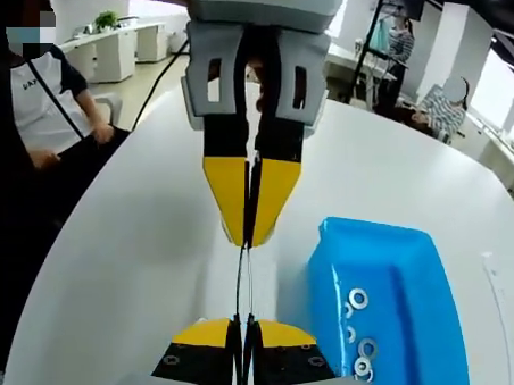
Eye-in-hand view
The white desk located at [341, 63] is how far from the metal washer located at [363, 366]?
about 205.2cm
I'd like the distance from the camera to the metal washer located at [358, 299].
about 18.4cm
